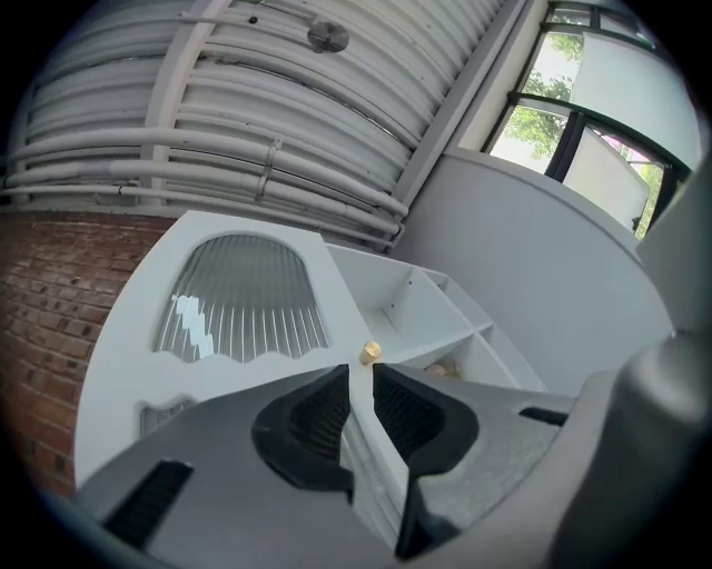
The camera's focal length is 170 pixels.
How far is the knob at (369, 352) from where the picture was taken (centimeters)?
16.9
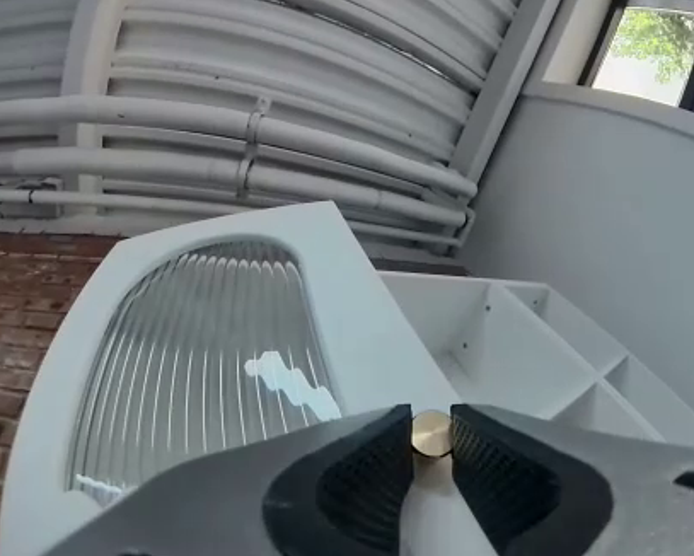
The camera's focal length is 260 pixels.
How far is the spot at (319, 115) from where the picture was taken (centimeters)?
114.6
